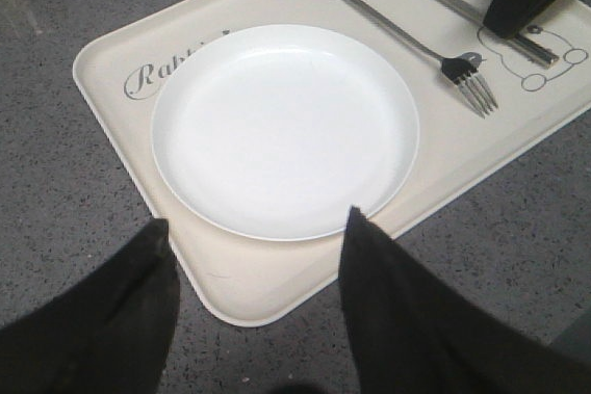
Teleop here, how wide is the plate at (286, 130) so I can set the jaws? (in centimeters) A rough figure will do. Number only. Answer: 18
the chopsticks at (450, 2) or the plate at (286, 130) nearer to camera Answer: plate
